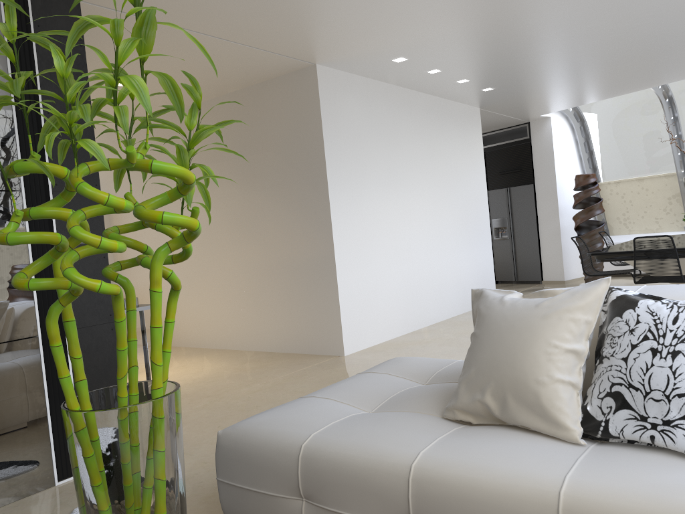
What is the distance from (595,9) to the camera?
5047mm

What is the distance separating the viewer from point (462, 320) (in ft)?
24.3

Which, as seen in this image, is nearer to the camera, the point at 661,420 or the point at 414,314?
the point at 661,420

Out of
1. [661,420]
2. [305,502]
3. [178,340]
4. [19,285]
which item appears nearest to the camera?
[19,285]

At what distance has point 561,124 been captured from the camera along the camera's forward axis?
1042 centimetres

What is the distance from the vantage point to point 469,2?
460 centimetres

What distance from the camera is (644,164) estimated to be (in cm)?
1023

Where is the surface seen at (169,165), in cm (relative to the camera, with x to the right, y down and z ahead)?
(-28, -15, 95)

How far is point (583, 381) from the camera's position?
197cm

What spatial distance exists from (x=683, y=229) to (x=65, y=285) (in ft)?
36.5

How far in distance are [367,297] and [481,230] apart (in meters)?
3.05

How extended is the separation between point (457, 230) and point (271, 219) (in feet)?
9.37

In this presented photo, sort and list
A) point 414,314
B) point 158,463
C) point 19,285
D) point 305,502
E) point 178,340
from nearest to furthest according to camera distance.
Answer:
point 19,285
point 158,463
point 305,502
point 414,314
point 178,340

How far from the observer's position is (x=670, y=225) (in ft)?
33.6

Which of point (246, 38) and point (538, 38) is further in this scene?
point (538, 38)

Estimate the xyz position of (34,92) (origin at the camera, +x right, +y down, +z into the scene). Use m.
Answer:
(-0.55, -0.30, 1.06)

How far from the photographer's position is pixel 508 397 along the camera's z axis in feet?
6.50

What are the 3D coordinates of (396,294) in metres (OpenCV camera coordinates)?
(0.61, 0.42, 6.74)

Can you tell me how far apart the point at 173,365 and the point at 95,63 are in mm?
3083

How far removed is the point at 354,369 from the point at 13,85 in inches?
177

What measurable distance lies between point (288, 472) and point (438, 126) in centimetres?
633

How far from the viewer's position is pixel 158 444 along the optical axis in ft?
3.31

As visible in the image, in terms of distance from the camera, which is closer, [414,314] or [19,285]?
[19,285]
